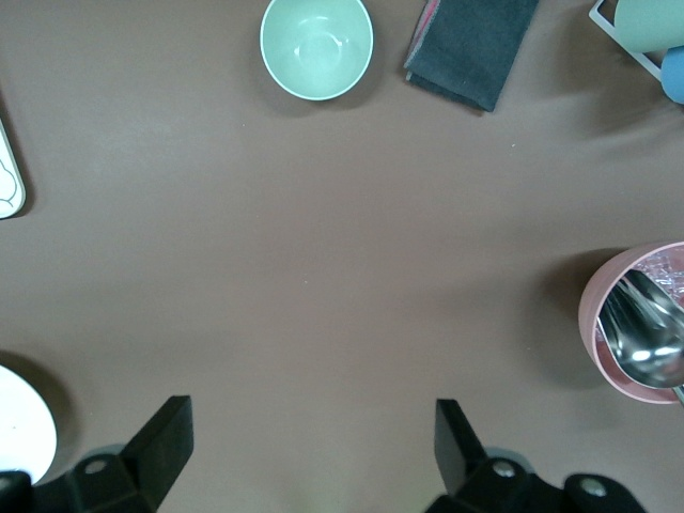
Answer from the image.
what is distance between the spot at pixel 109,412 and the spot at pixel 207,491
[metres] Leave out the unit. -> 0.191
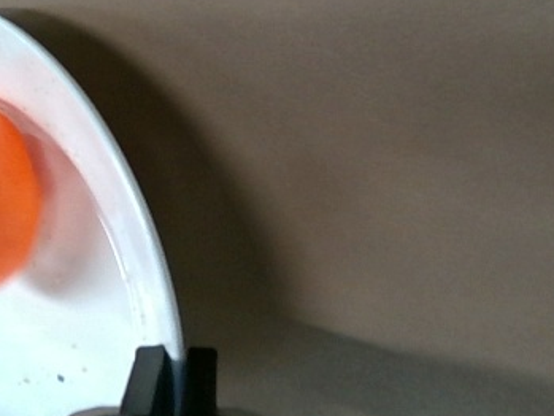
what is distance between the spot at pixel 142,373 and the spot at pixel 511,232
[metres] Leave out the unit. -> 0.088
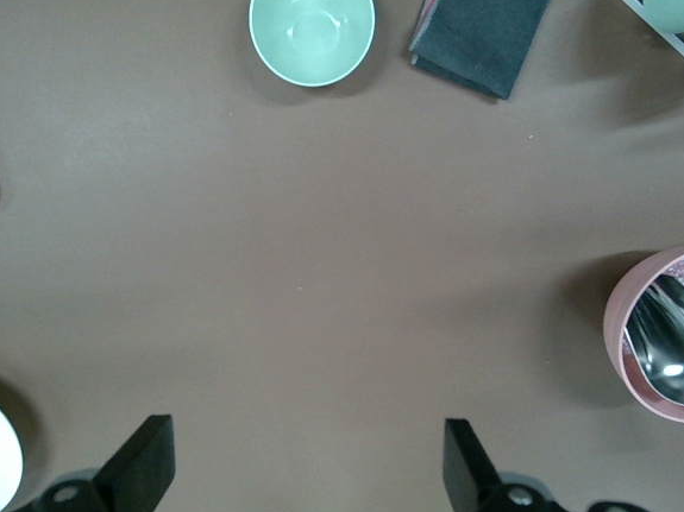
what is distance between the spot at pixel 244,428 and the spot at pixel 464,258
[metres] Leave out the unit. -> 0.354
